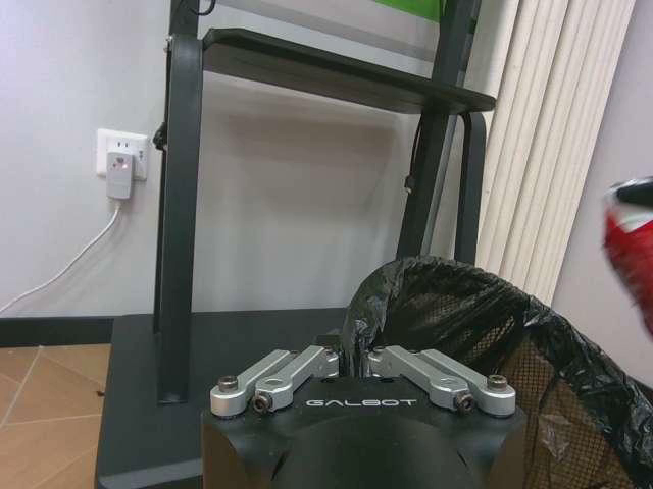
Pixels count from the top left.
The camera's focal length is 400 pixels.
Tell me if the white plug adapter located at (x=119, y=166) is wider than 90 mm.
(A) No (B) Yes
(A)
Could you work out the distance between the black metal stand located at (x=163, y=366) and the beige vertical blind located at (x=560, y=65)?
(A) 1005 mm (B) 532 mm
(A)
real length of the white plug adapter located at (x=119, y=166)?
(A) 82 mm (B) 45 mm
(A)
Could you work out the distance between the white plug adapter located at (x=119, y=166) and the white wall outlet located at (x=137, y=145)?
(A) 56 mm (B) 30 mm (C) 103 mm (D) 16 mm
(A)
